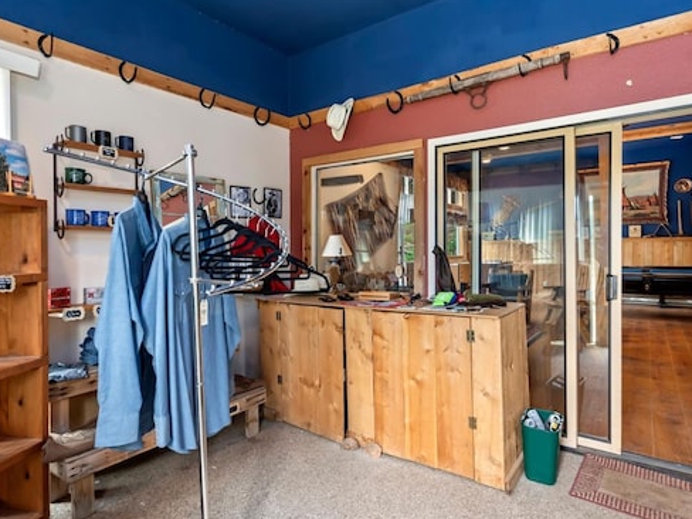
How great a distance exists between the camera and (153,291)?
5.34 feet

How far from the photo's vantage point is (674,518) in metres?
2.02

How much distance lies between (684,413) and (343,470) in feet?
8.74

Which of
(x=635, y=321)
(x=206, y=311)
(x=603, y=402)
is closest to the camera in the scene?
(x=206, y=311)

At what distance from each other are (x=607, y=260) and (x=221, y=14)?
3349 millimetres

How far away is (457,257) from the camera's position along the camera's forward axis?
3128mm

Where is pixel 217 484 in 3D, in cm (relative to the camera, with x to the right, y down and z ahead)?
(-73, 127, 235)

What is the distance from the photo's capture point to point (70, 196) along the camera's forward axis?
2.45 meters

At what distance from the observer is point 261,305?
10.6ft

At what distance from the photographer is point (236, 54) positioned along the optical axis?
137 inches

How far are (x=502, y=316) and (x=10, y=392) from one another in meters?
2.55

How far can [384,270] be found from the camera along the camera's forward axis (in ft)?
11.5

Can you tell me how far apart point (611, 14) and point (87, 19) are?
3263 mm

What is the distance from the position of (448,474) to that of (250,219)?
7.83 feet

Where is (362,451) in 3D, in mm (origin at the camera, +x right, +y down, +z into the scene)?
(107, 1260, 2720)

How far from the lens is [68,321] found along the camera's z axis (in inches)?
96.4

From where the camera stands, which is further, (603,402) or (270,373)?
(270,373)

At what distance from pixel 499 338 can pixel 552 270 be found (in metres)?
0.91

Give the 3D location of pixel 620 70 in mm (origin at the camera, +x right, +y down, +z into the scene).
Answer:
(1645, -1137, 2423)

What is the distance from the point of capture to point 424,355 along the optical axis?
2.48 meters

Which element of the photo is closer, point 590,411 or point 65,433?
point 65,433

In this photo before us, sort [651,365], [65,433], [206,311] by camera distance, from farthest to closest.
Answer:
[651,365]
[65,433]
[206,311]
